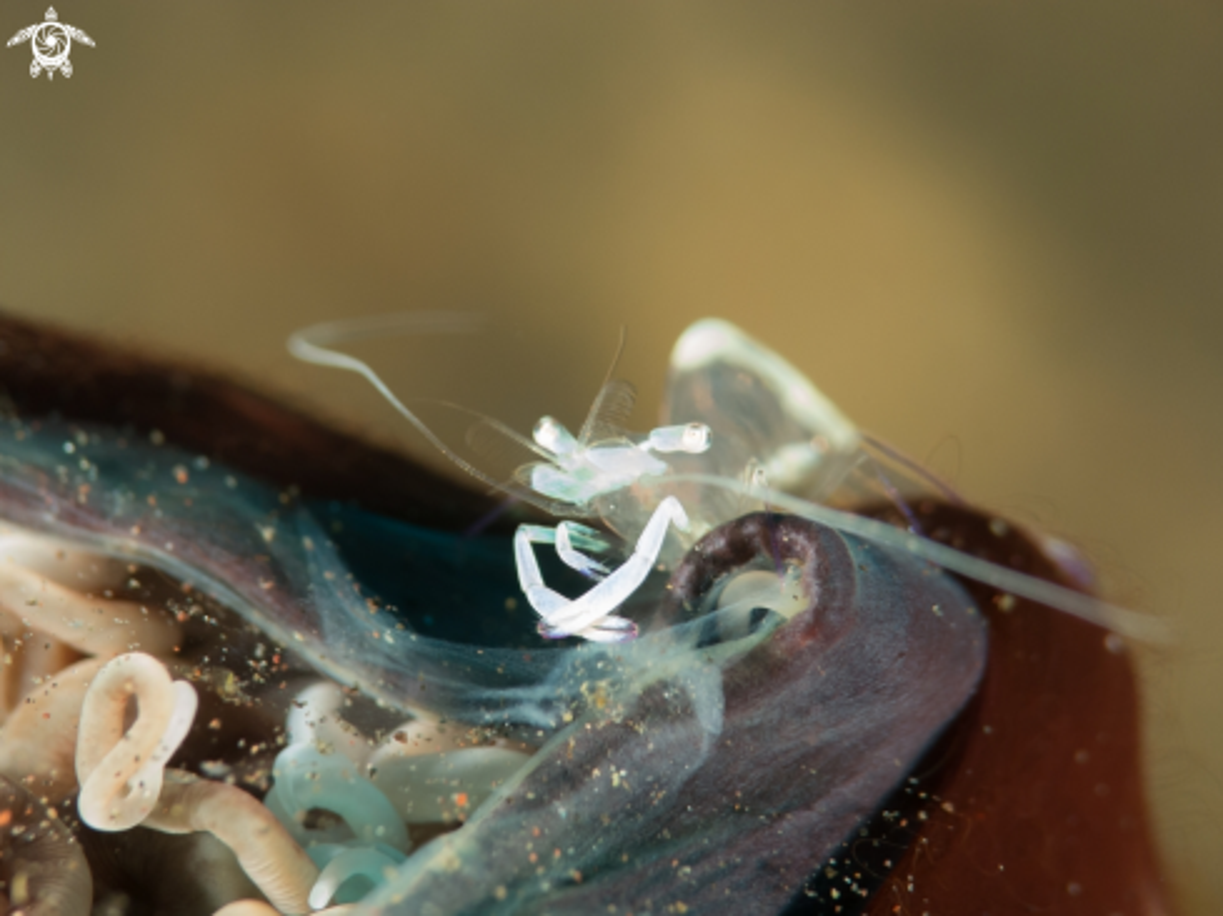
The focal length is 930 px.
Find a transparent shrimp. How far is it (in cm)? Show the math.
Position in the image: (704, 474)
Opposite edges: (291, 346), (1161, 624)
Apparent size = sqrt((1161 - 291)**2 + (624 - 346)**2) = 913 px
Physical size ~ 2.3 cm
Depth = focal length * physical size / apparent size = 930 * 2.3 / 913 = 2.3 cm
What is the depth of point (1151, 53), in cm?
3.2
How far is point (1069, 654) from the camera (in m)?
0.020
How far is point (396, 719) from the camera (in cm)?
1.9
